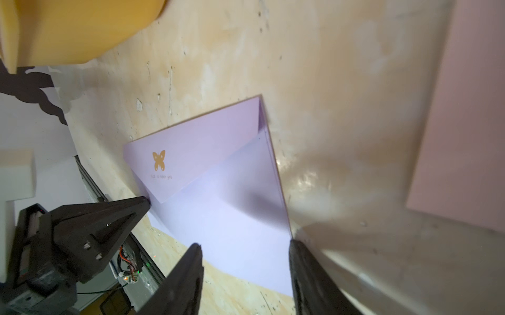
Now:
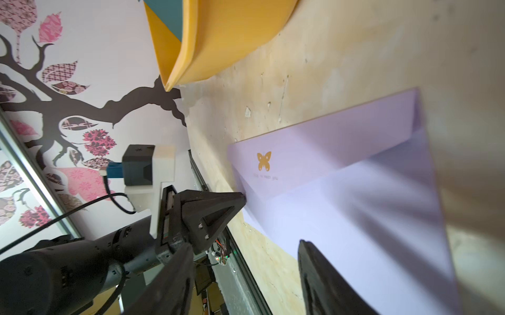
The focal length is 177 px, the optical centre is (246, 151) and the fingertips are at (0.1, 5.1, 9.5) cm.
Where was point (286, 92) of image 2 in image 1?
[172, 84]
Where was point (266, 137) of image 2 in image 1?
[160, 135]
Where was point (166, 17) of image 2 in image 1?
out of view
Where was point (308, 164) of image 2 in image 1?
[197, 159]
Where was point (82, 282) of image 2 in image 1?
out of view
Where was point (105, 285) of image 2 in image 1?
out of view
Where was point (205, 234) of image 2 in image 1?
[95, 254]
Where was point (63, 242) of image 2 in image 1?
out of view
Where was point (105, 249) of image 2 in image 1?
out of view
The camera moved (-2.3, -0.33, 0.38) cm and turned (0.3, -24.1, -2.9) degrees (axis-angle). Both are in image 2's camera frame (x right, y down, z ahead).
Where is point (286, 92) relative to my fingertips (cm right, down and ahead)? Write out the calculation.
Match in image 1: (172, 84)
Lens distortion: small
Without the rotation = (172, 84) rotated by (-0.3, 24.1, 2.9) degrees = (254, 88)
Disparity in x = 254 - 286 = -32 px
Pixels from centre = 254 - 246 = 8 px
Depth = (focal length × move right - pixels from centre × move ahead) / disparity = (177 × (-2.3) - 8 × 0.38) / (-32) = (-407.1 - 3.04) / (-32) = -410.14 / (-32) = 12.8 cm
Right of the camera ≈ 2.9 cm
Down from the camera ≈ -4.0 cm
Offset = (right, down, depth) - fingertips = (2.9, -4.0, 12.8) - (0.1, 5.1, 9.5) = (2.8, -9.1, 3.3) cm
If I closed now, would that point be between the fingertips? no
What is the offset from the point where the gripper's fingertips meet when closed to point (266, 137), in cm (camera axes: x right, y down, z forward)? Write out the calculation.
Match in image 1: (160, 135)
Lens distortion: small
Without the rotation = (160, 135) rotated by (-0.3, 24.1, 2.9) degrees = (241, 135)
Disparity in x = 241 - 266 = -25 px
Pixels from centre = 241 - 246 = -5 px
Depth = (focal length × move right - pixels from centre × move ahead) / disparity = (177 × (-2.3) - (-5) × 0.38) / (-25) = (-407.1 - (-1.9)) / (-25) = -405.2 / (-25) = 16.2 cm
Right of the camera = (x - centre x) × depth / focal length = (266 - 246) × 16.2 / 177 = 1.8 cm
Down from the camera = (y - centre y) × depth / focal length = (137 - 151) × 16.2 / 177 = -1.3 cm
Offset = (right, down, depth) - fingertips = (1.8, -1.3, 16.2) - (0.1, 5.1, 9.5) = (1.7, -6.4, 6.7) cm
If I closed now, would that point be between the fingertips? no
